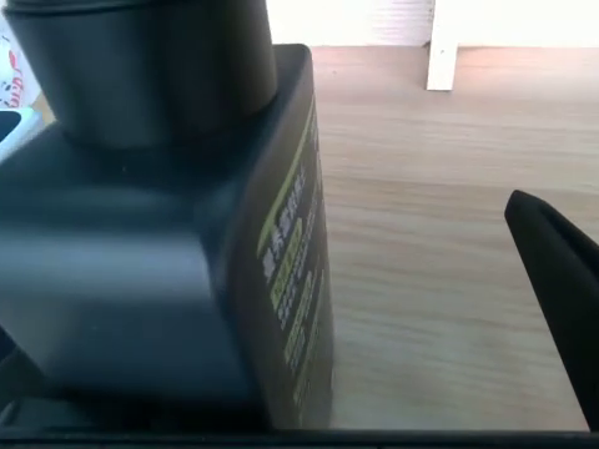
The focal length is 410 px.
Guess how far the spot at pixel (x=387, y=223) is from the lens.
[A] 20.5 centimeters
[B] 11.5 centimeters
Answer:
A
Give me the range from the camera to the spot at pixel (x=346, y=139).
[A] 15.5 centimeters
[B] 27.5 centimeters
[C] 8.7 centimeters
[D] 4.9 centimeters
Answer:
B
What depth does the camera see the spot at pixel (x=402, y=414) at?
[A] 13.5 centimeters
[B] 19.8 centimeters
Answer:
A
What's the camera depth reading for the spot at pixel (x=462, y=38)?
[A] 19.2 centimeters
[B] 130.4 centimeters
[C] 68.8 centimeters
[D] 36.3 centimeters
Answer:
D
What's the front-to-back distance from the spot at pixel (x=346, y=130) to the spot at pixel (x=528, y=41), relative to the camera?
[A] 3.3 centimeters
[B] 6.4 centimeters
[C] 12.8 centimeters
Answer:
B
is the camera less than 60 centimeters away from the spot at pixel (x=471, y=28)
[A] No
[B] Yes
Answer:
B
